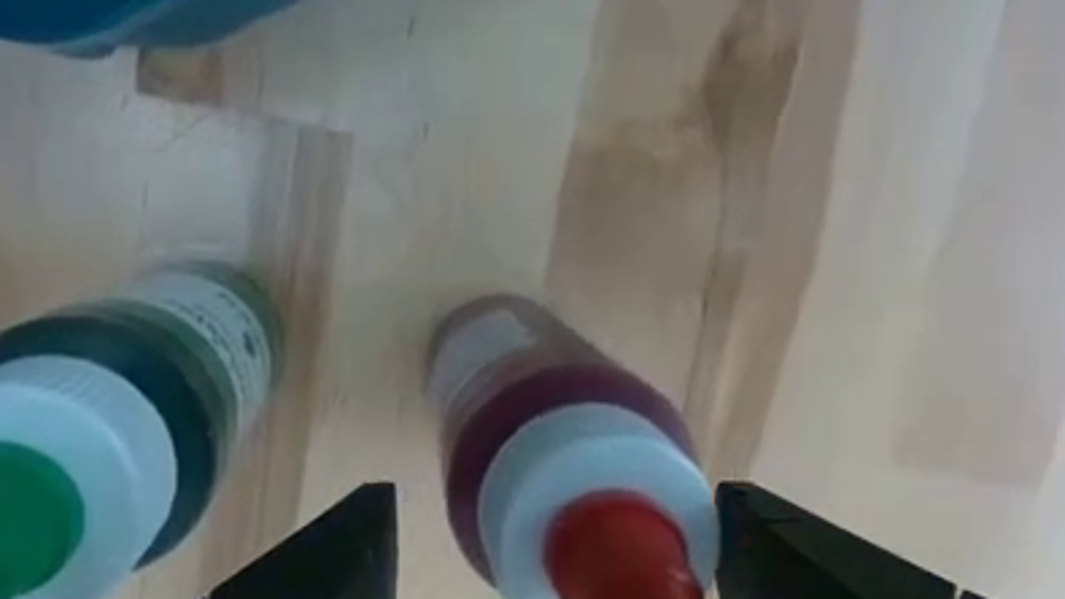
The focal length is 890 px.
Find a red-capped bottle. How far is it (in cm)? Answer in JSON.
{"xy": [583, 516], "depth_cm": 9.3}
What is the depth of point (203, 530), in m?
0.19
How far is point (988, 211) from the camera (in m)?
0.20
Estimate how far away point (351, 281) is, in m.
0.18
